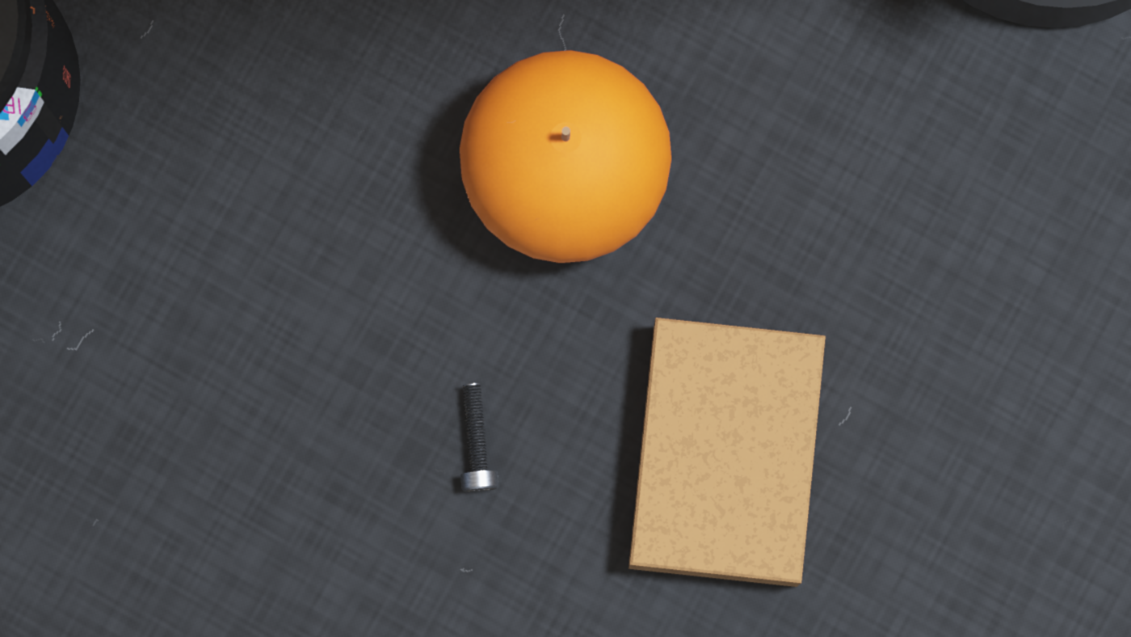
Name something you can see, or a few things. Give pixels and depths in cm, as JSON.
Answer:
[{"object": "box", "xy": [727, 452], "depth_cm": 100.8}]

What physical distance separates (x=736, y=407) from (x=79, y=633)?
212 millimetres

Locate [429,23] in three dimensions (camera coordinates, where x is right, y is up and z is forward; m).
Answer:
(-0.043, 0.092, 1.046)

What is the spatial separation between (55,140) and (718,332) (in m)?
0.211

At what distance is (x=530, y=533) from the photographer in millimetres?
1024

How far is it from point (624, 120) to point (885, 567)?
0.161 metres

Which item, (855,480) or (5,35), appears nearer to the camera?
(5,35)

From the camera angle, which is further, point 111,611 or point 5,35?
point 111,611

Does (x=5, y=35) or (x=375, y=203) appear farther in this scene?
(x=375, y=203)

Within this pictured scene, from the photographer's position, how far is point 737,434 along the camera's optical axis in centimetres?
100.8

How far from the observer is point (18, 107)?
965 millimetres

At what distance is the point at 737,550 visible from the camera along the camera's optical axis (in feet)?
3.292

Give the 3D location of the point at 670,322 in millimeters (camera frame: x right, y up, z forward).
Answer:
(32, -1, 1013)

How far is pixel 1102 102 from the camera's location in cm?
104.4

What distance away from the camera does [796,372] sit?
1.011 m

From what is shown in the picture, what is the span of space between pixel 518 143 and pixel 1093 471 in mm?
207

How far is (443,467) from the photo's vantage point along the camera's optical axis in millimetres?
1027

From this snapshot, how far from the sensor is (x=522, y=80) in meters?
0.992
